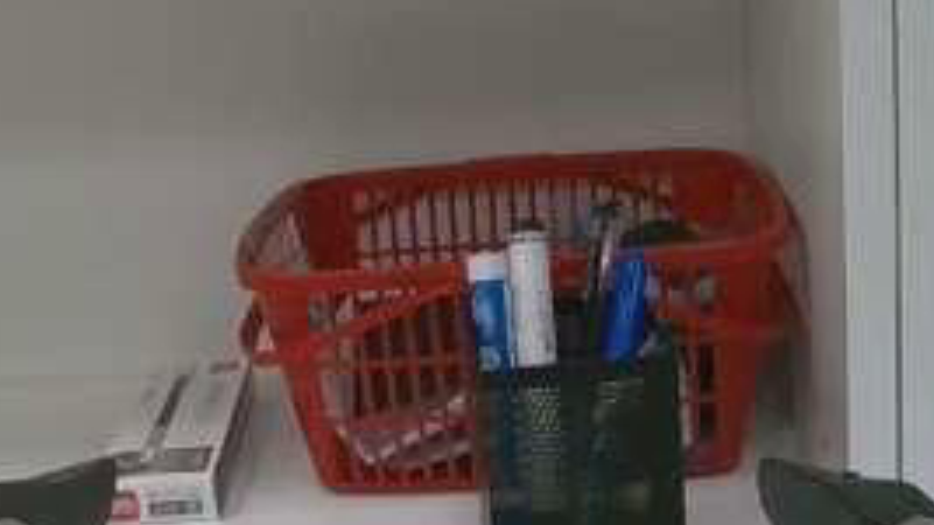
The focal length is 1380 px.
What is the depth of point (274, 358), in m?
0.61
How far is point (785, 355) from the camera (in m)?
0.66
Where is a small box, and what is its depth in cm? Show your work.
Location: (173, 449)
Edges: (113, 442), (239, 442)
Size in pixels = 239 - 113 = 126 px
Physical size ≈ 6.2 cm
Depth = focal length * physical size / size in pixels = 1380 * 6.2 / 126 = 67.9 cm
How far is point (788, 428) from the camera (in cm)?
65.6
